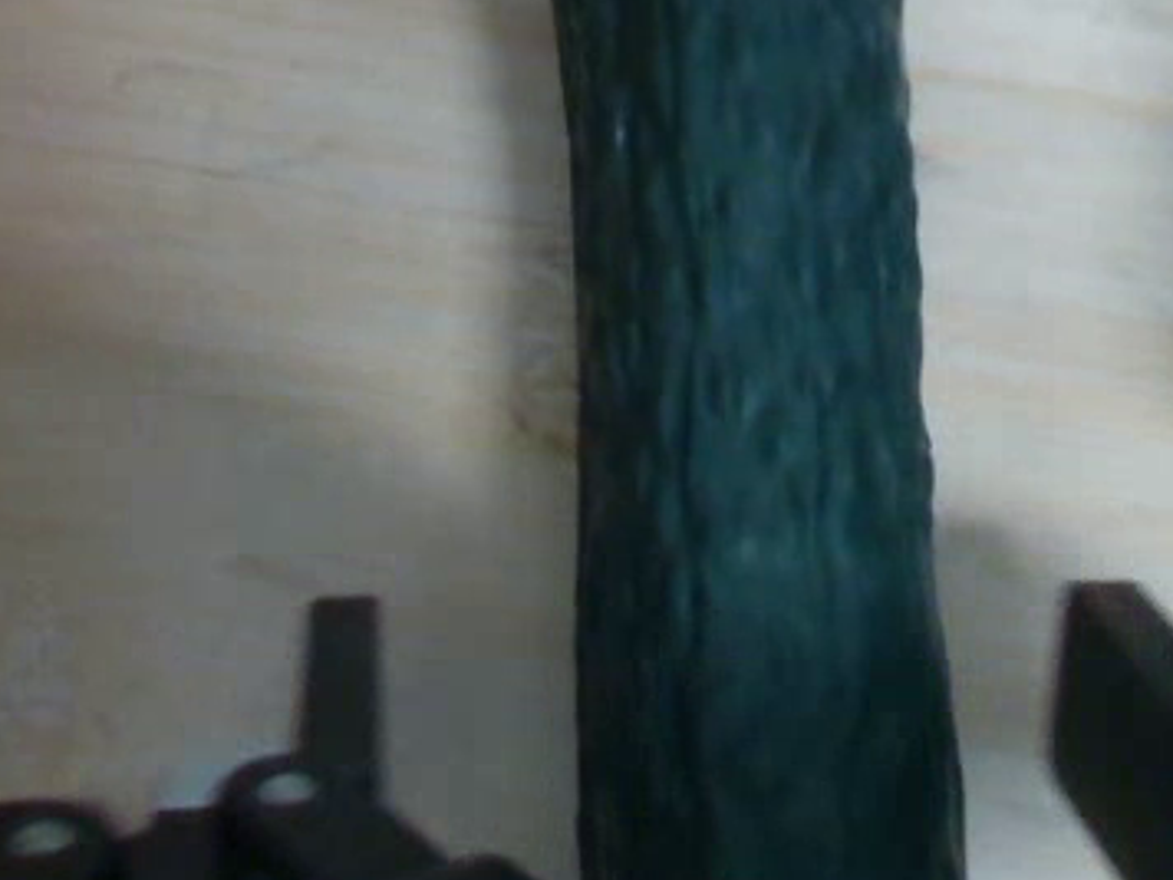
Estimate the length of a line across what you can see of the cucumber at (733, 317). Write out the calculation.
Actual size ≈ 3.3 cm
Endpoints: (579, 329), (918, 304)
Size in the image = √((918 - 579)² + (329 - 304)²) = 340 px
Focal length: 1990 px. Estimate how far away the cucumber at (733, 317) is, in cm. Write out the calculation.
Depth = focal length × actual size / size in the image = 1990 × 3.3 / 340 = 19.3 cm
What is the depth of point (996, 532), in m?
0.22
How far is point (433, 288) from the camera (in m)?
0.22
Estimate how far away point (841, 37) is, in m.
0.19
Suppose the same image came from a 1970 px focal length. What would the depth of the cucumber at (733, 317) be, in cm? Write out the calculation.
Depth = focal length × actual size / size in the image = 1970 × 3.3 / 340 = 19.1 cm
